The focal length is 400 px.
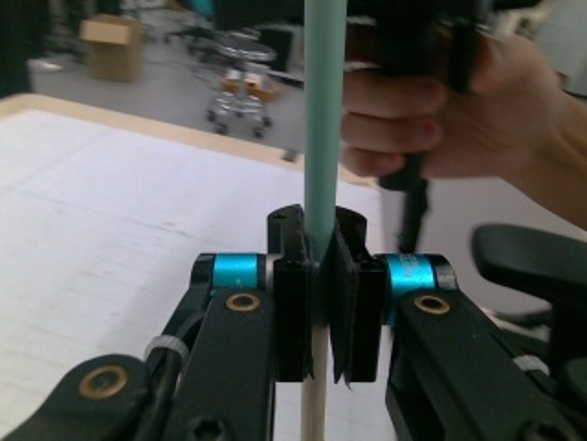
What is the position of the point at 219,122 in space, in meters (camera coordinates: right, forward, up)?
(-0.444, 2.345, 0.582)

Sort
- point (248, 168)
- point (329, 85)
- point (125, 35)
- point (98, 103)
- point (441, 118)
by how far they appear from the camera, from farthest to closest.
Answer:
1. point (125, 35)
2. point (98, 103)
3. point (248, 168)
4. point (441, 118)
5. point (329, 85)

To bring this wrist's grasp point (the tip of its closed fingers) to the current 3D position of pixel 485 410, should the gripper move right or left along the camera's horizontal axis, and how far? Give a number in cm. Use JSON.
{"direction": "right", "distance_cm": 1.9}

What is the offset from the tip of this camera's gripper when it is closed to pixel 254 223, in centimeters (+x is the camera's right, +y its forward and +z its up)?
(-4.5, 29.3, 0.5)

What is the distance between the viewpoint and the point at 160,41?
379.2 centimetres

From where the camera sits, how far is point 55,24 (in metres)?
2.986

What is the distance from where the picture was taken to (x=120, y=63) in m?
2.634

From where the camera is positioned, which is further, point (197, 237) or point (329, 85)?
point (197, 237)

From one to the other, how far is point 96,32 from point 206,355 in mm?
3034

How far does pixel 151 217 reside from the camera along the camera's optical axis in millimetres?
380

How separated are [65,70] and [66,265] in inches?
116.81

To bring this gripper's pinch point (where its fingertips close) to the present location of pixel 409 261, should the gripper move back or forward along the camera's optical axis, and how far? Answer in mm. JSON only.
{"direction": "back", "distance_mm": 39}

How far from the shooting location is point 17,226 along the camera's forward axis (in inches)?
13.02

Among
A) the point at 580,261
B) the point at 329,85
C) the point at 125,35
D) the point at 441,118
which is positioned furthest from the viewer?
the point at 125,35

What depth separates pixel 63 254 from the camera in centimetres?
31.4

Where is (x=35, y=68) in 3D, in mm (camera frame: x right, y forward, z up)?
(-1769, 2624, 1038)

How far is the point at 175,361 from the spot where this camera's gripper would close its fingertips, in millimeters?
61

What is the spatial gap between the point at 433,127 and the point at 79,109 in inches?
22.00

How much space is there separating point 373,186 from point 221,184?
204 mm

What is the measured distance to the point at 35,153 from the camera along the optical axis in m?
0.440

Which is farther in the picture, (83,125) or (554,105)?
(83,125)

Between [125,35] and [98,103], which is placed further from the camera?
[125,35]

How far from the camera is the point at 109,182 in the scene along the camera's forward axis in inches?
16.45

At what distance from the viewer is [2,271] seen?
28.7 centimetres

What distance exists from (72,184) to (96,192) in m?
0.028

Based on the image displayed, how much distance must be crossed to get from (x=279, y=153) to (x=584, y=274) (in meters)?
0.396

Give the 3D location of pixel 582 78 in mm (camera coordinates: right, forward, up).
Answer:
(2563, 3650, 1265)
